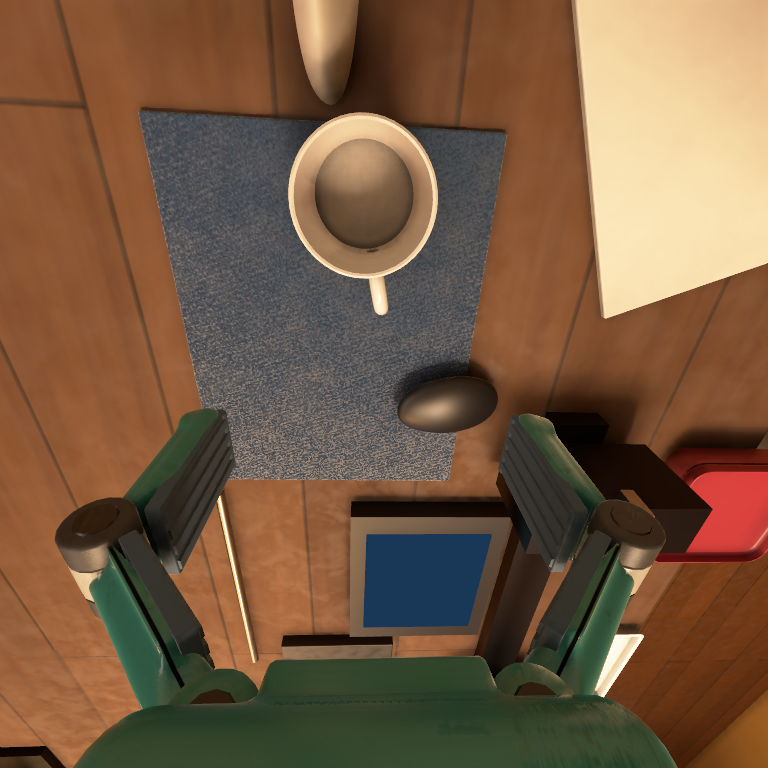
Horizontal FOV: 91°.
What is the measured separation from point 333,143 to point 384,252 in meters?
0.081

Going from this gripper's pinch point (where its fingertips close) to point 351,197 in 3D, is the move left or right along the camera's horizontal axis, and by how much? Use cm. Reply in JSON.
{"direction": "left", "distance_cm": 2.2}

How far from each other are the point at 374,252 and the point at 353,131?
0.084m

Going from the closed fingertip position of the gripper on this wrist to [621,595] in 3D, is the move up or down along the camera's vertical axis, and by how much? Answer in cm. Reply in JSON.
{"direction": "down", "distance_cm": 2.7}

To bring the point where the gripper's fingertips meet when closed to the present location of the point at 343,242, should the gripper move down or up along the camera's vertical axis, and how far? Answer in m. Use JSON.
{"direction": "up", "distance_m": 0.140}

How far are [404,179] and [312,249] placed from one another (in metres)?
0.117

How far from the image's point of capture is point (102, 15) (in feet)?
0.847

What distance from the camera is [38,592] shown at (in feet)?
1.785

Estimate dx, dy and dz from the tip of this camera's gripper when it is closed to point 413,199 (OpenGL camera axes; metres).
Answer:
(0.029, 0.170, -0.174)

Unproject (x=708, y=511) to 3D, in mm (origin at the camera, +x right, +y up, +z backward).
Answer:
(295, -116, -343)

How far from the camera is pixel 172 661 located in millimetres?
65

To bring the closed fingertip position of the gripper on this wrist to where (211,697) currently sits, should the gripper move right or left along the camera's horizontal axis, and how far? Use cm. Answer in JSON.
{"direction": "left", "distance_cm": 2.0}

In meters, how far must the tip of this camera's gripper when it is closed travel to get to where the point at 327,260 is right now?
0.154

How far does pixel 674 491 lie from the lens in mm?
360

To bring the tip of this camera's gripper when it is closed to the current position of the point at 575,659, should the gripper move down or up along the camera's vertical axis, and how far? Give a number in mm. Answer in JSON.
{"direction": "down", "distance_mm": 30}

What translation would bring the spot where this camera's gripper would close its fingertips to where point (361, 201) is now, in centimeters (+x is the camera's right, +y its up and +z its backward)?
(-1.4, 16.9, -17.4)

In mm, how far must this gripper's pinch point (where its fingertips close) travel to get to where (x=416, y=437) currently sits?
303

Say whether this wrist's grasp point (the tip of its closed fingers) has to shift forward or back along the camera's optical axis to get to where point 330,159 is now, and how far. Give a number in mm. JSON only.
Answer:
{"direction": "forward", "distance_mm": 159}

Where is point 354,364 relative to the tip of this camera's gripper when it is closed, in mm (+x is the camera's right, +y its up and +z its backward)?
(-25, 39, -250)

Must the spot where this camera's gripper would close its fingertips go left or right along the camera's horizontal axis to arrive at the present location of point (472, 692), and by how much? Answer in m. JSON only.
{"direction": "right", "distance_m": 0.017}
